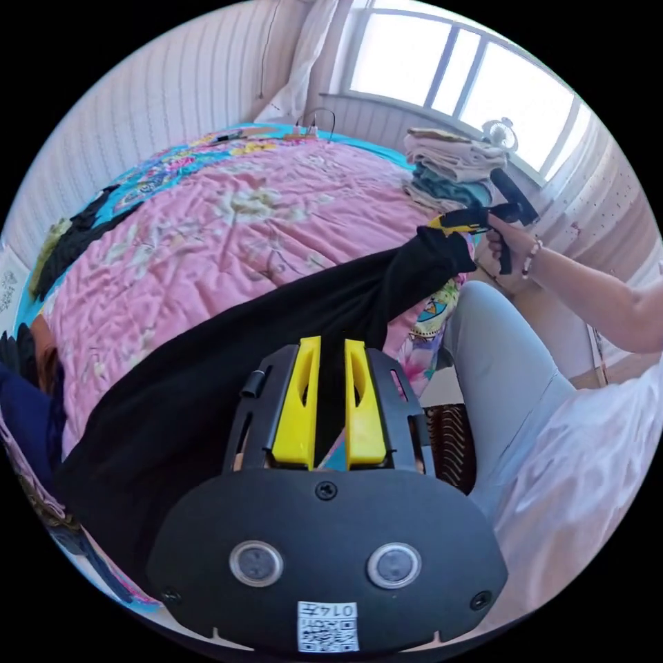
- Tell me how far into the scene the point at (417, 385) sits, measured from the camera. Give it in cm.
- 32.5 cm
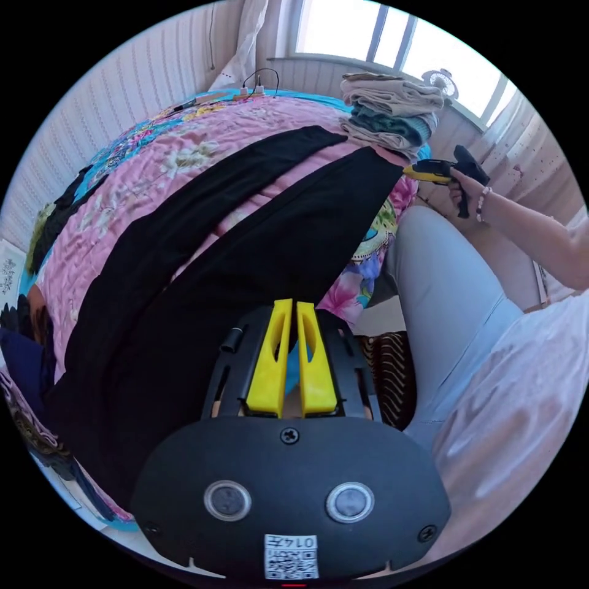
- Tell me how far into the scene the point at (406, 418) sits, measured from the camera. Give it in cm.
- 21.2 cm
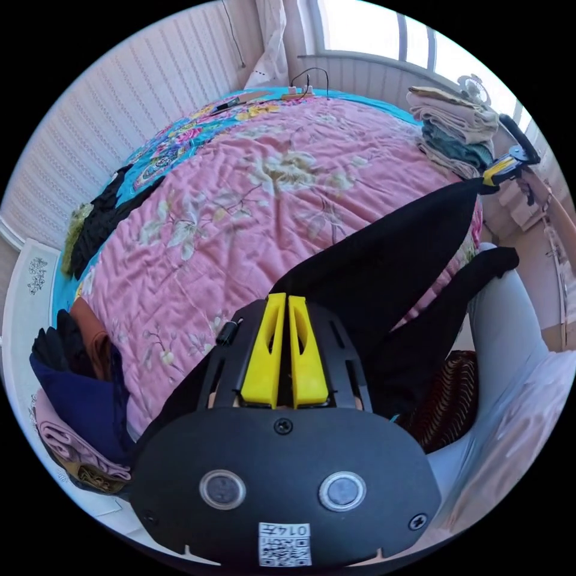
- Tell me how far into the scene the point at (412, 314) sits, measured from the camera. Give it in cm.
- 21.2 cm
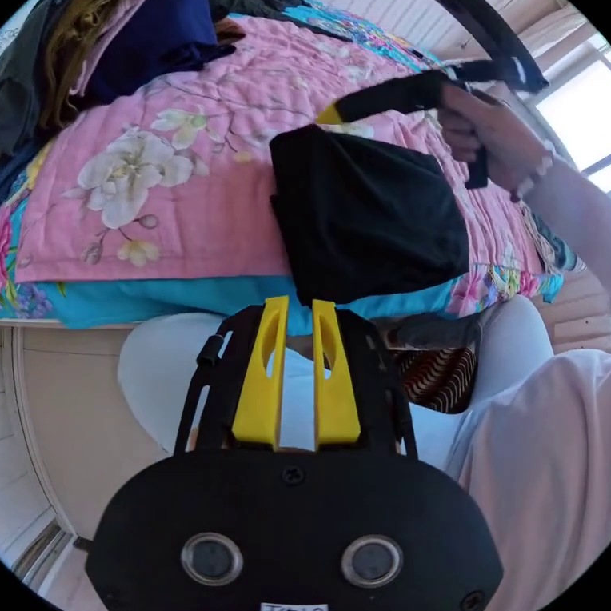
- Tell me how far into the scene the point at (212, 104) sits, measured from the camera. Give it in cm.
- 21.2 cm
